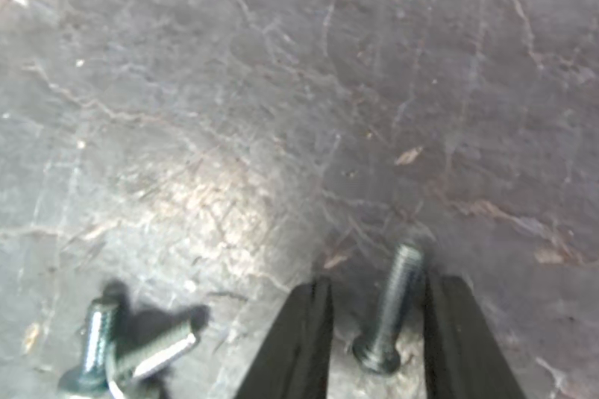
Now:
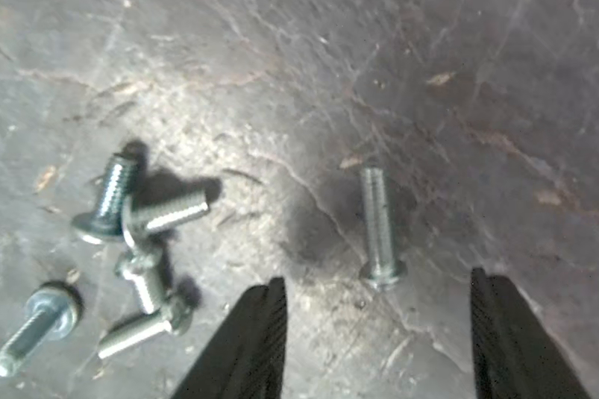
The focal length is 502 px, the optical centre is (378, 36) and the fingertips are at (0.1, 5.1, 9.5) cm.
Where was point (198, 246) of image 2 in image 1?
[196, 378]
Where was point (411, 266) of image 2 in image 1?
[418, 358]
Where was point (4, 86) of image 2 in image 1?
out of view
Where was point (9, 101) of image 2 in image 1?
out of view
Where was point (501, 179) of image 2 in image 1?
[494, 247]
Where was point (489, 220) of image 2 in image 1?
[491, 293]
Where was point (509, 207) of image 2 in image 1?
[509, 275]
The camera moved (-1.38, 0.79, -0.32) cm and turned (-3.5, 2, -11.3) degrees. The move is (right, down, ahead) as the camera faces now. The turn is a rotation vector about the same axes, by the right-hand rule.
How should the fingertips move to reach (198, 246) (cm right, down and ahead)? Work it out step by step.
In image 1: (196, 378)
Lens distortion: small
With the camera's turn undone = (196, 378) rotated by (3.5, -2, 11.3) degrees = (123, 297)
Shift in x = 123 − 198 = -75 px
Pixels from centre = 123 − 378 = -255 px
Depth = (focal length × move right − pixels from centre × move ahead) / shift = (502 × (-1.38) − (-255) × (-0.32)) / (-75) = (-692.76 − 81.6) / (-75) = -774.36 / (-75) = 10.3 cm
Right of the camera ≈ -3.7 cm
Down from the camera ≈ 4.0 cm
From the fingertips = (right, down, depth) − fingertips = (-3.7, 4.0, 10.3) − (0.1, 5.1, 9.5) = (-3.8, -1.1, 0.8) cm
Between the fingers? maybe
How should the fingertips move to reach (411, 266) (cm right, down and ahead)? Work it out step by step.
In image 1: (418, 358)
Lens distortion: small
With the camera's turn undone = (418, 358) rotated by (3.5, -2, 11.3) degrees = (341, 316)
Shift in x = 341 − 411 = -70 px
Pixels from centre = 341 − 378 = -37 px
Depth = (focal length × move right − pixels from centre × move ahead) / shift = (502 × (-1.38) − (-37) × (-0.32)) / (-70) = (-692.76 − 11.84) / (-70) = -704.6 / (-70) = 10.1 cm
Right of the camera ≈ 0.7 cm
Down from the camera ≈ 4.3 cm
From the fingertips = (right, down, depth) − fingertips = (0.7, 4.3, 10.1) − (0.1, 5.1, 9.5) = (0.6, -0.8, 0.6) cm
Between the fingers? maybe
